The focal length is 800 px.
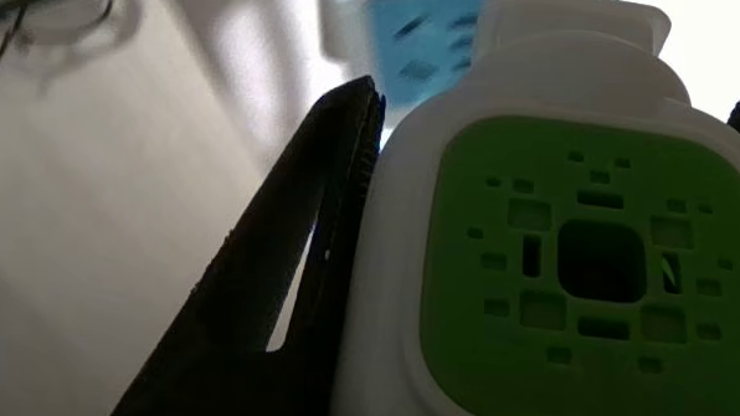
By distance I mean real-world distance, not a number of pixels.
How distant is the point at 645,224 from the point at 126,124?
121.8cm

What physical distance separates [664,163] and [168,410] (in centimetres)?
5.9

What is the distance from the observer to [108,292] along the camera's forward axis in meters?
1.474

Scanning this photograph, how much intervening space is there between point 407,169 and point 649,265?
2.9 centimetres

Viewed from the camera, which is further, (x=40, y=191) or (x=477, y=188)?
(x=40, y=191)

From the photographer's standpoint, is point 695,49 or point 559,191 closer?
point 559,191

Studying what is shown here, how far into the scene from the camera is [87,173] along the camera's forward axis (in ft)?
4.256

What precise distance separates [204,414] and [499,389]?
28 mm

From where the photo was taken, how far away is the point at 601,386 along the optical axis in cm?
7.7

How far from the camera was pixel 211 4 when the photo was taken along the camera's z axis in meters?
0.249

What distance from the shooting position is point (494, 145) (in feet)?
0.304

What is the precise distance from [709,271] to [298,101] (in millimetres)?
203

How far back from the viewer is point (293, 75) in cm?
26.6

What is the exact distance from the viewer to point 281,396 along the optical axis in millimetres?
81

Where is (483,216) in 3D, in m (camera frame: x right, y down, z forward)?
(0.013, 0.001, 0.087)

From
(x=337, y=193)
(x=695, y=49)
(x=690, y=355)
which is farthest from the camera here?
(x=695, y=49)

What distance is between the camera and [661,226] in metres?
0.087

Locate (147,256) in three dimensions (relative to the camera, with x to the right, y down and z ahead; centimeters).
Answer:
(-36.2, 7.6, 141.7)

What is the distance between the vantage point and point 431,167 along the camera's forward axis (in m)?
0.092

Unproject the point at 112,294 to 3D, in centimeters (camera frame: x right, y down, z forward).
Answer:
(-43.4, 14.5, 147.8)

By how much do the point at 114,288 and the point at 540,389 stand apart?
57.70 inches

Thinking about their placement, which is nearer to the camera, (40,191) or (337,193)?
(337,193)

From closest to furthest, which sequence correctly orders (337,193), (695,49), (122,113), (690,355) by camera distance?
(690,355) → (337,193) → (695,49) → (122,113)
